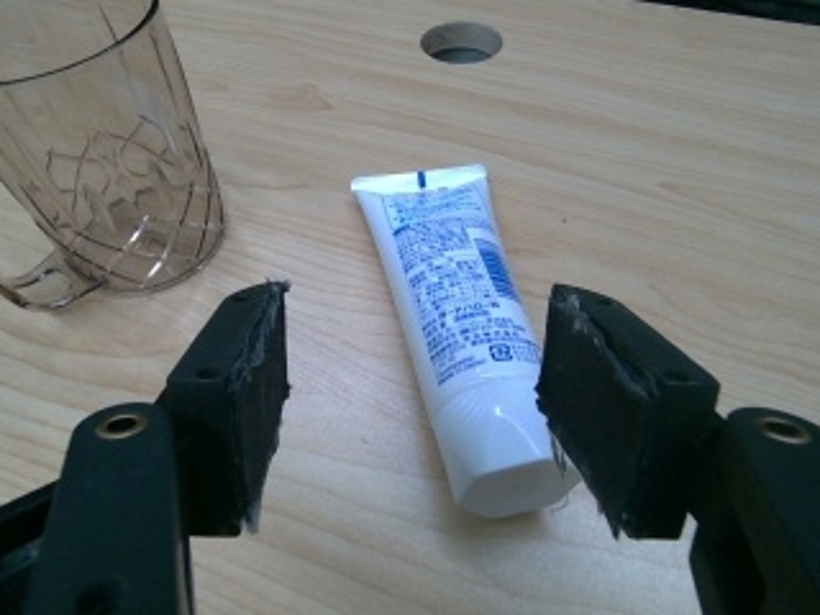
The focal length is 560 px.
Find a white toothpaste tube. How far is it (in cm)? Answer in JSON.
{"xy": [475, 352], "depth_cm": 16.4}
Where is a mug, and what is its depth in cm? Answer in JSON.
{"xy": [52, 78], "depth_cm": 15.3}
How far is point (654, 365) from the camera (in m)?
0.07
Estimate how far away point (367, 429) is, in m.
0.19
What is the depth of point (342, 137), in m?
0.29
